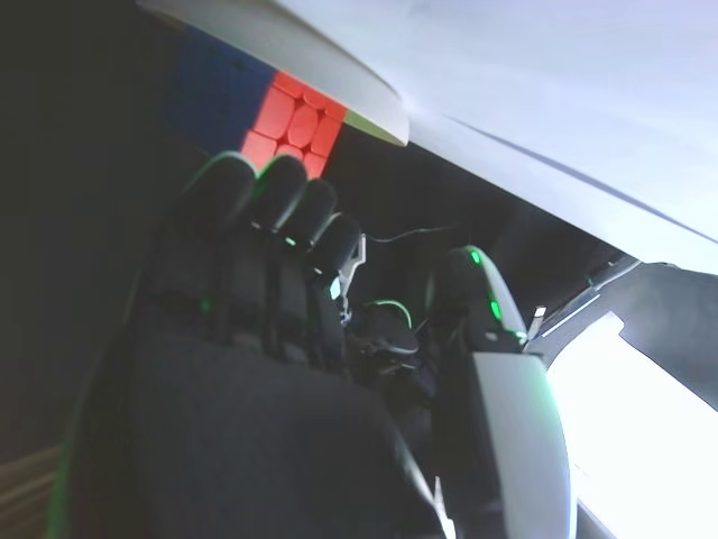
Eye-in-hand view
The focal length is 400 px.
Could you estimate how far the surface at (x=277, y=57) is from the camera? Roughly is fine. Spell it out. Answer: one hundred seventy-six millimetres
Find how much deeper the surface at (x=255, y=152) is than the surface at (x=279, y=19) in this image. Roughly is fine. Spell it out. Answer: seventy millimetres
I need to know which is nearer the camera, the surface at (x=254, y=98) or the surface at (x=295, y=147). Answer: the surface at (x=254, y=98)
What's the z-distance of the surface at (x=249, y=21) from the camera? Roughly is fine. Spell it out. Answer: one hundred seventy-one millimetres
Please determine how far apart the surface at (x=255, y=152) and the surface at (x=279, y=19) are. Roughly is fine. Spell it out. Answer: eighty-five millimetres
